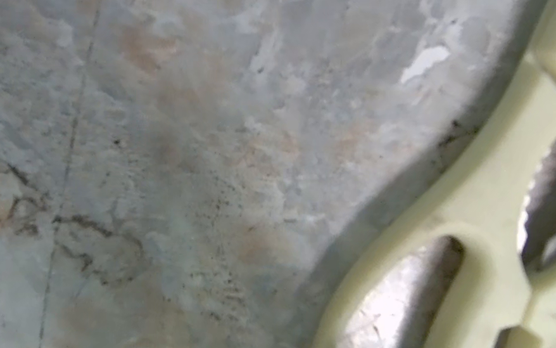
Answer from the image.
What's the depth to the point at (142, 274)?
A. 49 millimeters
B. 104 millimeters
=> B.
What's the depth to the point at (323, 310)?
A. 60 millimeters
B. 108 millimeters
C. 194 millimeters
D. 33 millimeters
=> B.
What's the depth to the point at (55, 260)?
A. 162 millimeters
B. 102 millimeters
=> B.
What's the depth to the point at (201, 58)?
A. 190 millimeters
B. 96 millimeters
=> B.
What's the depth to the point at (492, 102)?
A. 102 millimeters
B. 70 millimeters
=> A.
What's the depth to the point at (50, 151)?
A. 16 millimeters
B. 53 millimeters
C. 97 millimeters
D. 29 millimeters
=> C.
